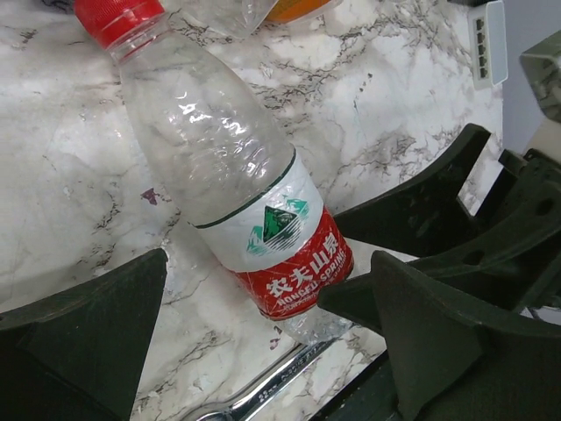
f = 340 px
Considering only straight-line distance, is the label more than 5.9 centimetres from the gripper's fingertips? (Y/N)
N
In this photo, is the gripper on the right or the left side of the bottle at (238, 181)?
Right
